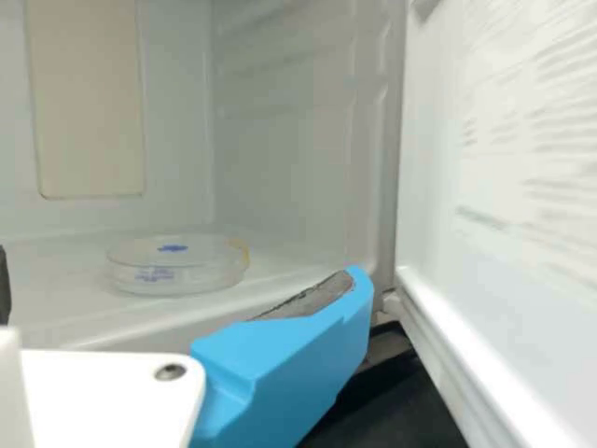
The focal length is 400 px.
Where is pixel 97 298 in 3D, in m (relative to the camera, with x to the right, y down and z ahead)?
(-0.124, 0.045, 0.248)

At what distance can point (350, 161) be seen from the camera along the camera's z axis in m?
0.325

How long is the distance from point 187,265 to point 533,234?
256mm

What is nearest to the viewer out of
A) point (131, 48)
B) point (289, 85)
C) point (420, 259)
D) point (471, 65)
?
point (471, 65)

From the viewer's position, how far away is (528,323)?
0.128m

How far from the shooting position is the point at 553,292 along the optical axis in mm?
115

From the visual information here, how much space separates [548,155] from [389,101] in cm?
18.7

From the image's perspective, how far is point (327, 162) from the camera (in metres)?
0.347

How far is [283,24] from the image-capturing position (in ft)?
1.244

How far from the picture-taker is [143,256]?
1.135 feet

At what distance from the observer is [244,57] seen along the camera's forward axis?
0.432 metres

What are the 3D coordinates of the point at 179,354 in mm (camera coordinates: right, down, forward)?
(-66, 71, 221)

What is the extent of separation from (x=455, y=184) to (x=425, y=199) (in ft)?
0.154

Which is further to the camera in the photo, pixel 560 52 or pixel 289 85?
pixel 289 85

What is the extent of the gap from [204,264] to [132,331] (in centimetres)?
12.5

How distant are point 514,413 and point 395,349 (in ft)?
0.558

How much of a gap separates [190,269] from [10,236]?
213 mm

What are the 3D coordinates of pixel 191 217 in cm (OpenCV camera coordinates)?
(-13.6, -0.7, 50.0)

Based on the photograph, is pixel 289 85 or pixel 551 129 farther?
pixel 289 85

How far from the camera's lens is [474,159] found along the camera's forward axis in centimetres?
16.9

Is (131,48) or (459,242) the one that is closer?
(459,242)

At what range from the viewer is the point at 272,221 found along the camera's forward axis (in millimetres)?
418

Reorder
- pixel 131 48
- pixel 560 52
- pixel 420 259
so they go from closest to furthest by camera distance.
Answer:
1. pixel 560 52
2. pixel 420 259
3. pixel 131 48
